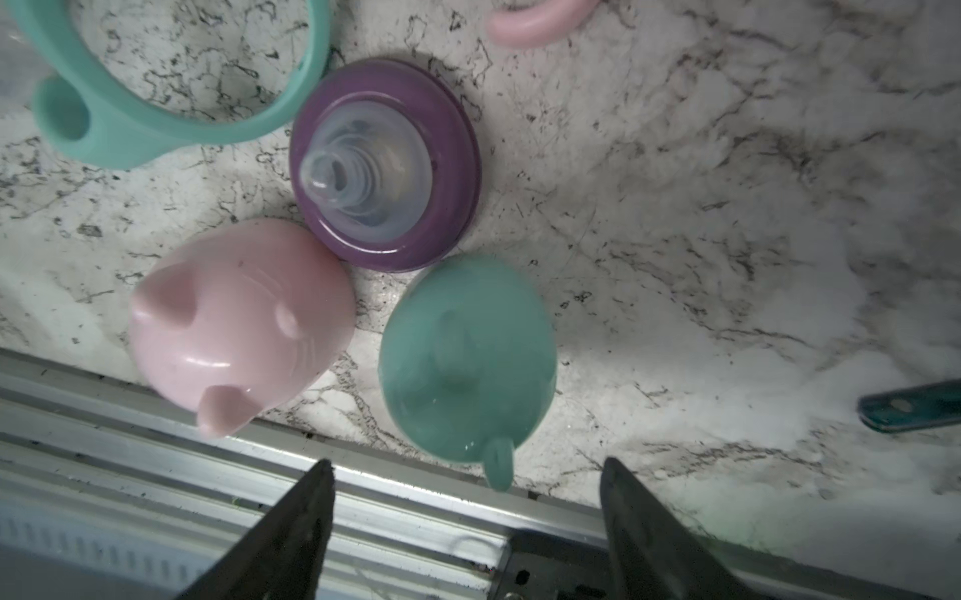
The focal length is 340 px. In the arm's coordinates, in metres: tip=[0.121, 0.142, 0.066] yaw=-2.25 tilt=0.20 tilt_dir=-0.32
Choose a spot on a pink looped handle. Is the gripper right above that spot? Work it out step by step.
Pink looped handle: at (528, 28)
Where the gripper would land: (472, 461)
Gap right in the image: about 0.014 m
Gap up in the image: about 0.118 m
Image right, in the arm's axes = (cos(yaw), sin(yaw)) = (cos(-2.25), sin(-2.25)) = (-0.628, -0.778)
Image up, in the arm's axes = (-sin(yaw), cos(yaw)) = (0.778, -0.628)
Move = gap right * image right + gap up * image up = 0.014 * (-0.628, -0.778) + 0.118 * (0.778, -0.628) = (0.083, -0.085) m
Goal = tip + move = (0.121, 0.142) + (0.083, -0.085) = (0.204, 0.057) m
Distance to move = sqrt(0.083^2 + (-0.085)^2) = 0.119 m
Lined up (within 0.02 m)? 0.119 >= 0.02, so no
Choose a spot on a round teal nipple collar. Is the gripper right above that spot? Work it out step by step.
Round teal nipple collar: at (98, 123)
Where the gripper would land: (472, 461)
Gap right in the image: about -0.108 m
Gap up in the image: about 0.090 m
Image right, in the arm's axes = (cos(yaw), sin(yaw)) = (cos(-2.25), sin(-2.25)) = (-0.628, -0.778)
Image up, in the arm's axes = (-sin(yaw), cos(yaw)) = (0.778, -0.628)
Move = gap right * image right + gap up * image up = -0.108 * (-0.628, -0.778) + 0.090 * (0.778, -0.628) = (0.138, 0.028) m
Goal = tip + move = (0.121, 0.142) + (0.138, 0.028) = (0.259, 0.170) m
Distance to move = sqrt(0.138^2 + 0.028^2) = 0.141 m
Lined up (within 0.02 m)? 0.141 >= 0.02, so no
